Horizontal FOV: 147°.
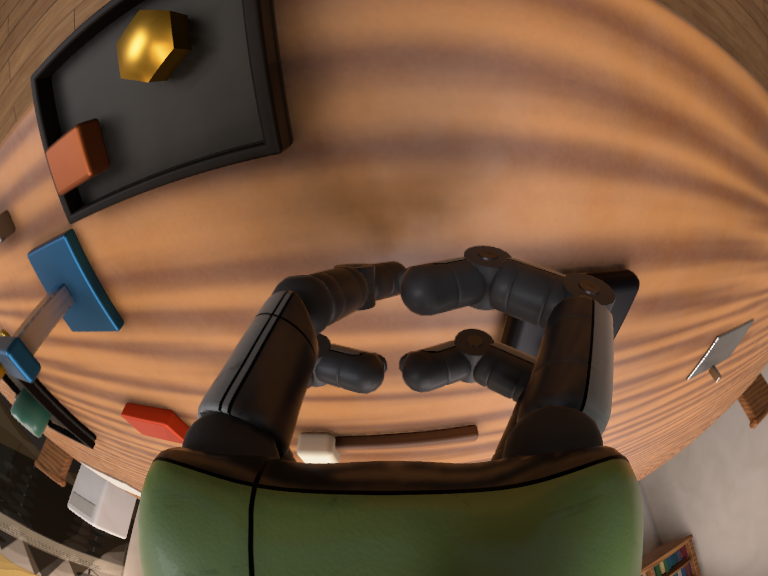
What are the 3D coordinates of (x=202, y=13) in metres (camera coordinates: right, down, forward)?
(-0.074, -0.112, 0.068)

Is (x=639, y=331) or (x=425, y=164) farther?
(x=639, y=331)

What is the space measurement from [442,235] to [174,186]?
142 millimetres

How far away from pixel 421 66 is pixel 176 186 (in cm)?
13.0

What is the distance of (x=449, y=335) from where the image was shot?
7.48 inches

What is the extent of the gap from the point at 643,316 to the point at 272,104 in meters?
0.302

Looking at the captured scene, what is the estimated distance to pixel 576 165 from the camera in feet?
0.400

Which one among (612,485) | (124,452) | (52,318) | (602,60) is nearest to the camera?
(612,485)

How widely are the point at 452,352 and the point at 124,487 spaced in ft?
6.113

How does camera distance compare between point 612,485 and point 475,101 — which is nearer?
point 612,485

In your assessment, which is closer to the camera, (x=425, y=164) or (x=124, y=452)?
(x=425, y=164)

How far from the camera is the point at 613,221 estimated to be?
0.140 metres

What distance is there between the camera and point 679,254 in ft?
0.505

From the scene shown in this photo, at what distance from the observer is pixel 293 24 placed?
0.084m

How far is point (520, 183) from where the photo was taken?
13.0 centimetres

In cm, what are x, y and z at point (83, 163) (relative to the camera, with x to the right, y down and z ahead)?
(-14.5, -6.0, 8.2)

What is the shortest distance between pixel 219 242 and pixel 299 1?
12.5 centimetres

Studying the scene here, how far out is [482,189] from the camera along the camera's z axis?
5.19 inches

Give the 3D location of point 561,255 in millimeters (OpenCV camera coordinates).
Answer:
(105, -19, 155)

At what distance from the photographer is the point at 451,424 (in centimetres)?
26.8

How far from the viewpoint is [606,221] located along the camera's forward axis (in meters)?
0.140

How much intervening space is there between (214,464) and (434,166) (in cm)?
13.1

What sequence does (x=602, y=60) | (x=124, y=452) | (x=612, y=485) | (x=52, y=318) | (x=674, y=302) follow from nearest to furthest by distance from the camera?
(x=612, y=485)
(x=602, y=60)
(x=52, y=318)
(x=674, y=302)
(x=124, y=452)
